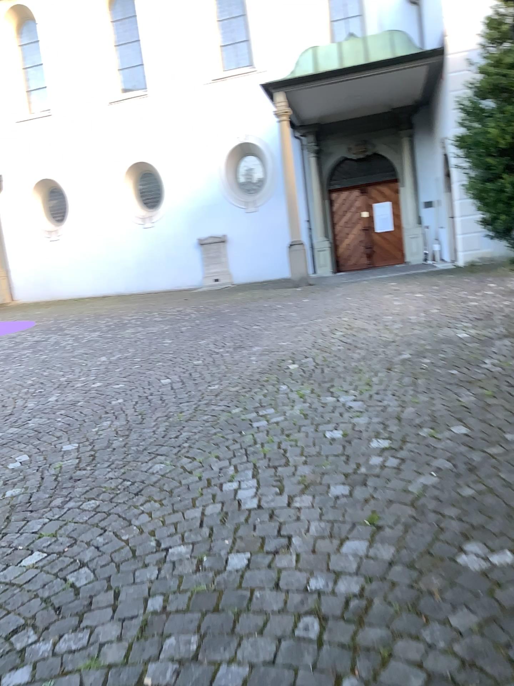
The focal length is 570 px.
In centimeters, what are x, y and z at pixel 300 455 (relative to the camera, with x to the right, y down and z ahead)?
(24, 65, 307)

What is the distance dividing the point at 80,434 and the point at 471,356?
9.98ft

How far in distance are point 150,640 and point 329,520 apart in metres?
0.87

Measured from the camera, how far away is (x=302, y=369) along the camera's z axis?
495cm

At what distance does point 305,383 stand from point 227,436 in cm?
113

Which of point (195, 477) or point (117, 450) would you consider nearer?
point (195, 477)

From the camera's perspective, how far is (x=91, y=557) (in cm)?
238

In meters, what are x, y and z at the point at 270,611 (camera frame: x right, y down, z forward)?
(0.05, 0.90, 1.86)

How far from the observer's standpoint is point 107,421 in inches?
173

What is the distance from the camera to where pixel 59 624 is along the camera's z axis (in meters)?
1.97

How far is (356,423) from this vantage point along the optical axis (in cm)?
343

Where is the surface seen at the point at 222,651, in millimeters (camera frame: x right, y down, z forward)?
(-102, 952, 1718)

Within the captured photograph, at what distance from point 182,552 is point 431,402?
1975 millimetres

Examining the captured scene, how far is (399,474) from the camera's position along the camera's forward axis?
2686 millimetres

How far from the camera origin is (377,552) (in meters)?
2.09

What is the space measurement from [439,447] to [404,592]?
118cm

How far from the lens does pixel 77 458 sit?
3.64 meters

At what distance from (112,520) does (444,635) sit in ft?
5.28

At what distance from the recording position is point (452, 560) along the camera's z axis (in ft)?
6.54
